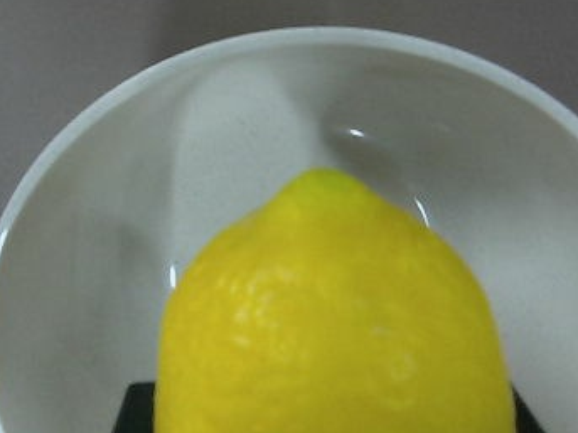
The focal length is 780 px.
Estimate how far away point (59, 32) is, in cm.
22.5
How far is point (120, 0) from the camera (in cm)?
22.1
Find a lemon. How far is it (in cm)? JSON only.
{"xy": [336, 403], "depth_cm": 10.9}
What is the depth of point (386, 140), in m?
0.225
